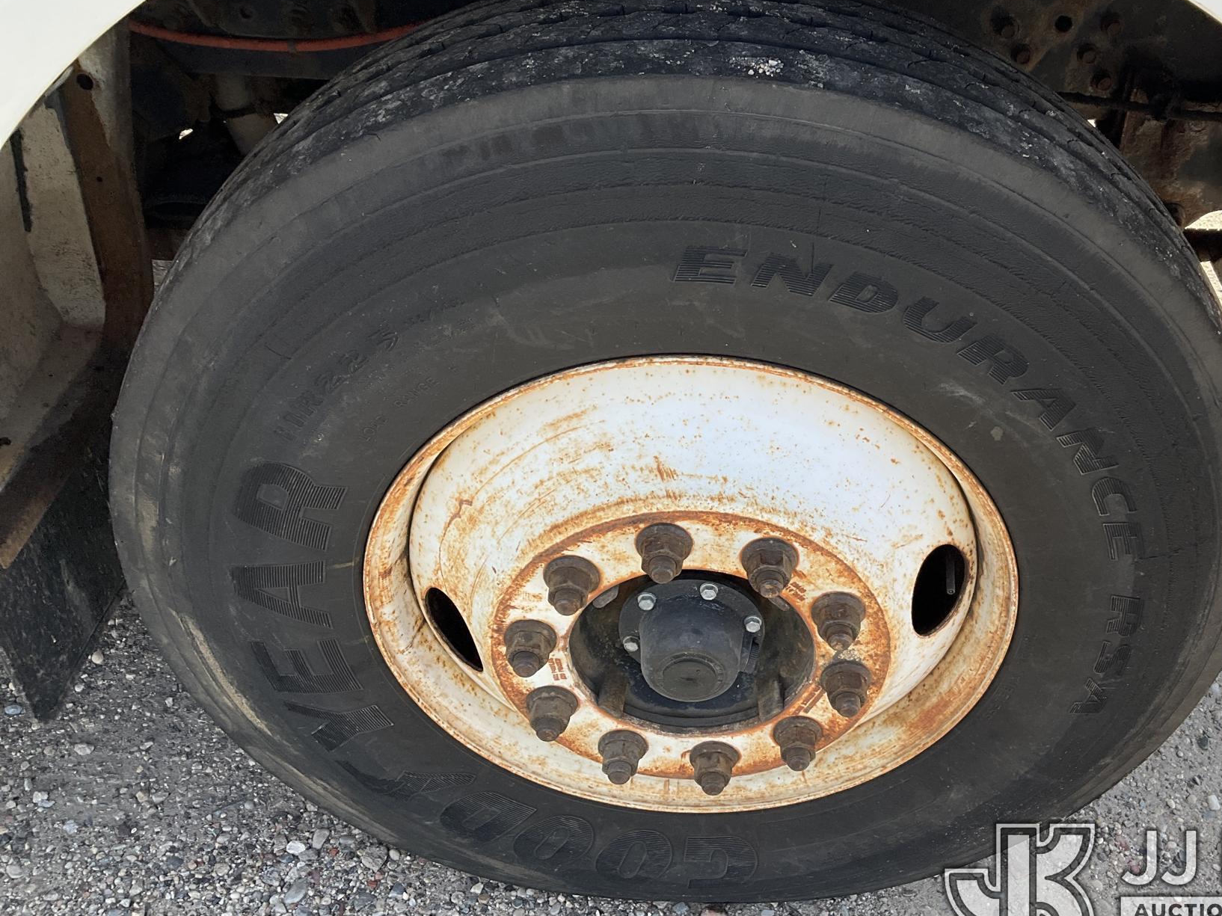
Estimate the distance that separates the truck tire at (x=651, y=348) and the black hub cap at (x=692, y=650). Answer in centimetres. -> I get 29.9 cm.
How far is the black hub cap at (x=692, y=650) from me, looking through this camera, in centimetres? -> I'd say 142.8 cm.
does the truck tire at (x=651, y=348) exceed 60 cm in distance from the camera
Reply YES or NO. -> YES
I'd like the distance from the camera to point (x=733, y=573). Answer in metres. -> It's 1.455 m away.
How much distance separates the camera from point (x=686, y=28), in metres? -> 1.273 m, roughly.
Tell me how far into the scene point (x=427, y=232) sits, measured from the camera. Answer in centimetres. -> Roughly 124.7 cm from the viewpoint.
